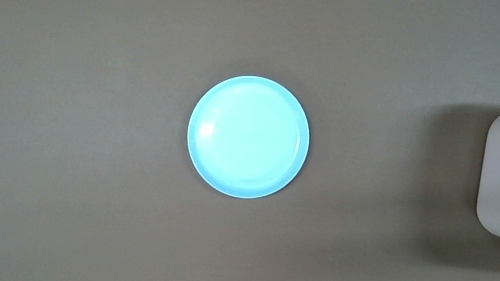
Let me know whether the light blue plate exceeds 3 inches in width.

Yes

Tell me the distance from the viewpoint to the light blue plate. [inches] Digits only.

23.8

